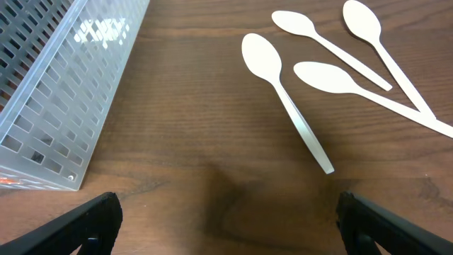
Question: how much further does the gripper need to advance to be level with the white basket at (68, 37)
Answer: 11.6cm

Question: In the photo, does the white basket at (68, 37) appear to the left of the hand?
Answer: Yep

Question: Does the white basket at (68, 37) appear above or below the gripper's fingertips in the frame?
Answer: Above

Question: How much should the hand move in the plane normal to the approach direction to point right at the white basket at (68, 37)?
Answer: 12.2cm to the left; 6.0cm up

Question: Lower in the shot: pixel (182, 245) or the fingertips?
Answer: Pixel (182, 245)

